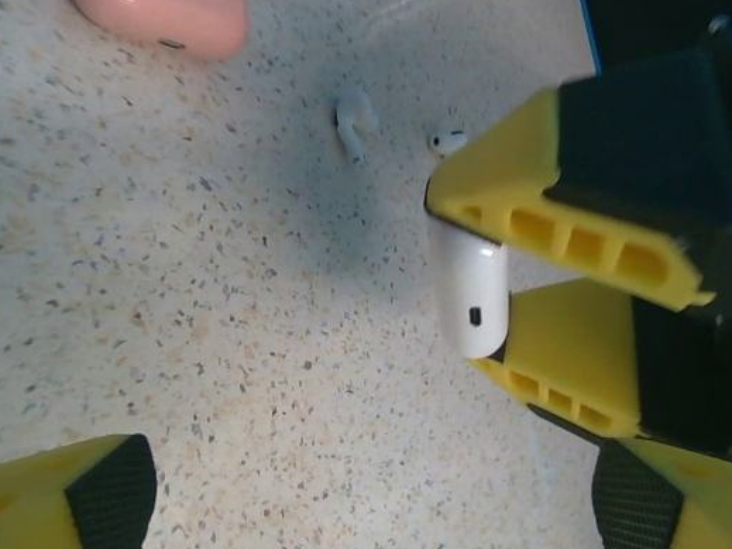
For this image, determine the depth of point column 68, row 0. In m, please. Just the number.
0.157
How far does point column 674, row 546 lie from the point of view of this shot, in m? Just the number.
0.069
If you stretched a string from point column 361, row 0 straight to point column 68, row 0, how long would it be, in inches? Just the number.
6.3
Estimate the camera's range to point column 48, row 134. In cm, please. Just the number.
14.6
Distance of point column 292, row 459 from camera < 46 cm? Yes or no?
yes
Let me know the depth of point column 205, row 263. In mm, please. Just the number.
177
